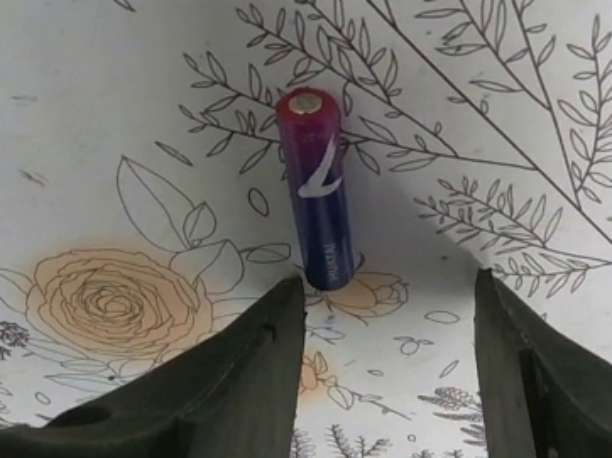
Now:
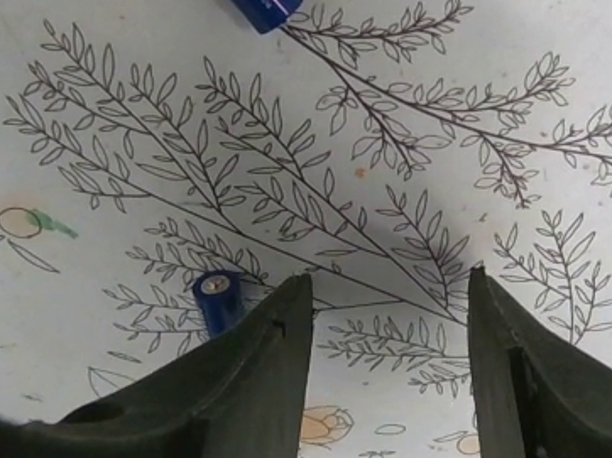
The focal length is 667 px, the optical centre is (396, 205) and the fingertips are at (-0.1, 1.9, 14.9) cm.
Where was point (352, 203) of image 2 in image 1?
[546, 27]
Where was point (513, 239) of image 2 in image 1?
out of view
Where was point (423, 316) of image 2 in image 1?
[547, 194]
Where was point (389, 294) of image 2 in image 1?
[526, 157]
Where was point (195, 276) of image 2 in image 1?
[309, 69]
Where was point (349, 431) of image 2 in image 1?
[397, 309]
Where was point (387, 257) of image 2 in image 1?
[548, 110]
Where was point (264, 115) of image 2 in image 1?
out of view
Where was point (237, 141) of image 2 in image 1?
out of view
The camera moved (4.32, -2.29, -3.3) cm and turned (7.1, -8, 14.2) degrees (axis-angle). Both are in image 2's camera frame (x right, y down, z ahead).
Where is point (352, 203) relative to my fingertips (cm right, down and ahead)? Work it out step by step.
Match in image 1: (546, 27)
Lens distortion: small
Without the rotation = (546, 27) rotated by (-7.1, 8, -14.2) degrees = (601, 65)
Parallax in x = 601 − 352 = 249 px
Pixels from centre = 601 − 396 = 205 px
Depth = (focal length × move right − pixels from centre × move ahead) ÷ parallax = (667 × 4.32 − 205 × (-3.3)) ÷ 249 = (2881.44 − (-676.5)) ÷ 249 = 3557.94 ÷ 249 = 14.3 cm
Right of the camera = (x − centre x) × depth ÷ focal length = (352 − 396) × 14.3 ÷ 667 = -0.9 cm
Down from the camera = (y − centre y) × depth ÷ focal length = (203 − 205) × 14.3 ÷ 667 = 0.0 cm
From the fingertips = (right, down, depth) − fingertips = (-0.9, 0.0, 14.3) − (-0.1, 1.9, 14.9) = (-0.8, -1.9, -0.6) cm
Would the fingertips close on that exact spot? maybe
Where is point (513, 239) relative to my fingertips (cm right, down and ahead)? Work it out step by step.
Match in image 1: out of view, so can't triangulate
Estimated depth ≈ 15.2 cm
Right of the camera = (x − centre x) × depth ÷ focal length = (513 − 396) × 15.2 ÷ 667 = 2.7 cm
Down from the camera = (y − centre y) × depth ÷ focal length = (239 − 205) × 15.2 ÷ 667 = 0.8 cm
From the fingertips = (right, down, depth) − fingertips = (2.7, 0.8, 15.2) − (-0.1, 1.9, 14.9) = (2.8, -1.1, 0.3) cm
Would the fingertips close on that exact spot? maybe
